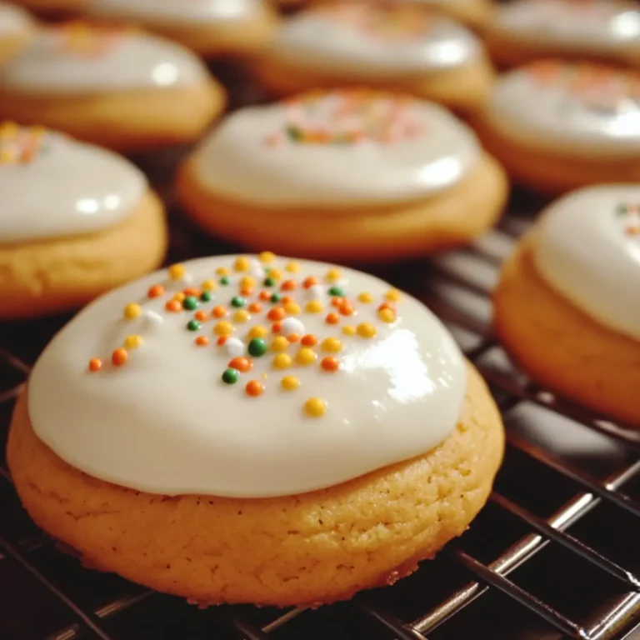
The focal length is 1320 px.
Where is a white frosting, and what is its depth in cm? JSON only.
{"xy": [235, 427], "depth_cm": 16.9}
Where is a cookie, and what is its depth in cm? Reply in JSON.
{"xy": [255, 433], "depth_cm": 16.8}
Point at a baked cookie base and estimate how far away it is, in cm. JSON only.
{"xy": [267, 529], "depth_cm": 16.7}
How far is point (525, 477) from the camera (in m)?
0.204
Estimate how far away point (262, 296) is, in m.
0.191
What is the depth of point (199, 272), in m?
0.200
